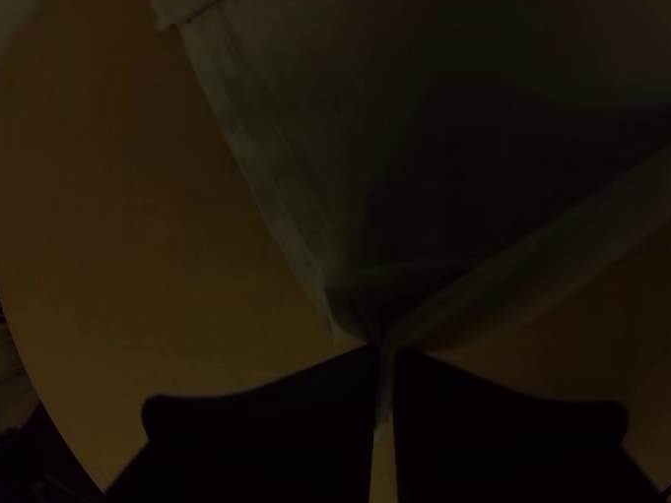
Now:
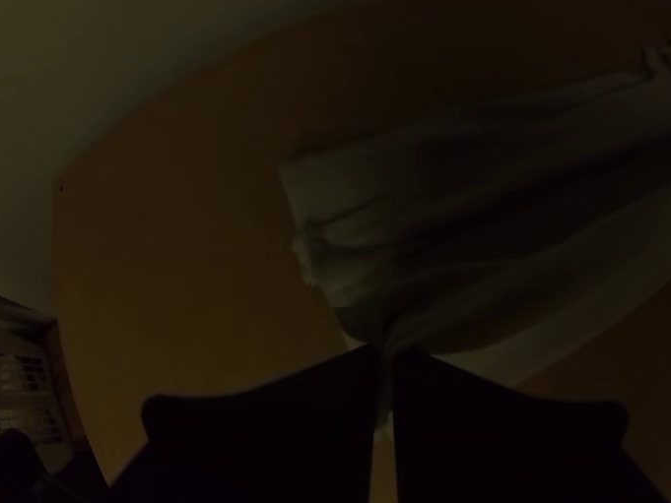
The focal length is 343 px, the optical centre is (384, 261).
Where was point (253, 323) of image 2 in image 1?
[116, 96]
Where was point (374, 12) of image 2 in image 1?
out of view
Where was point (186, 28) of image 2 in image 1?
out of view
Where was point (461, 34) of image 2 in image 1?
out of view
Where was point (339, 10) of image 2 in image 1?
out of view
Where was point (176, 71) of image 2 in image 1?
out of view
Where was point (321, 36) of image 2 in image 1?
out of view
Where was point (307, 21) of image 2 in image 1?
out of view
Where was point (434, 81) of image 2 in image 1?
out of view
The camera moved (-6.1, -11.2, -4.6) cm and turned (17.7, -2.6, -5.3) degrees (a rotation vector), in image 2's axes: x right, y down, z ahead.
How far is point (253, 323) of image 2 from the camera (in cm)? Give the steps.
Same point in image 1: (116, 96)
Lens distortion: too large to triangulate
Depth by eye ~ 22.4 cm
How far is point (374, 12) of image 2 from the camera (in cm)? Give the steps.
Same point in image 1: out of view, so can't triangulate
Depth by eye ~ 30.0 cm
